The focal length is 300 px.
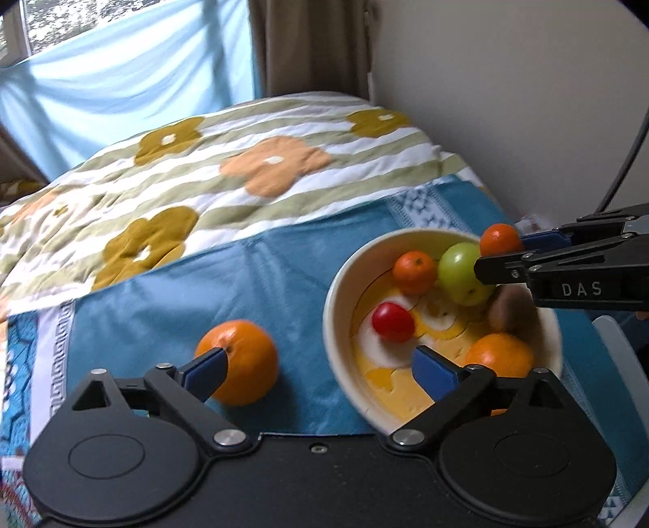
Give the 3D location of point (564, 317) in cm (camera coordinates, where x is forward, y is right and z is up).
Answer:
(23.1, 24.8, -3.6)

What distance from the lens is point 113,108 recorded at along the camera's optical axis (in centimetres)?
99.5

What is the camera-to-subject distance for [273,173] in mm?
720

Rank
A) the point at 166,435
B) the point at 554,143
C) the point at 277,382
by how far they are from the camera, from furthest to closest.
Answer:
the point at 554,143 → the point at 277,382 → the point at 166,435

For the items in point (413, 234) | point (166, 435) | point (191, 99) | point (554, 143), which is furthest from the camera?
point (191, 99)

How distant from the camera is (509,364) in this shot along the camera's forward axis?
0.167 meters

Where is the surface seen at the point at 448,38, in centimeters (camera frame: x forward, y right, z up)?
(68.4, 42.5, 79.9)

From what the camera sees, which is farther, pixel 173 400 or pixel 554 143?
pixel 554 143

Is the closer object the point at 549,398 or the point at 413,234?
the point at 549,398

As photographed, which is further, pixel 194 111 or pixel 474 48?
pixel 194 111

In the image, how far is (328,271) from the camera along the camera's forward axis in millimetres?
285

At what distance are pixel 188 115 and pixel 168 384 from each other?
4.998ft

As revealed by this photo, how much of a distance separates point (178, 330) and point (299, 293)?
11.6cm

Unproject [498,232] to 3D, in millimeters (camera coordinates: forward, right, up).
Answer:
(177, 121, 33)

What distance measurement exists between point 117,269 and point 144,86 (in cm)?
103.7

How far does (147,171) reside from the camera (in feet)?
2.600

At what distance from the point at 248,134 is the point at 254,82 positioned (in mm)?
600

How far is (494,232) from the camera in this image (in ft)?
0.586

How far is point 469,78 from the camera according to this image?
0.711m

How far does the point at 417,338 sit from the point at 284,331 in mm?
110

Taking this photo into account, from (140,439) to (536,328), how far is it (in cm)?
28.1

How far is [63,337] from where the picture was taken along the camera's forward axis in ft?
0.790

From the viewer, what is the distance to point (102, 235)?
2.081ft
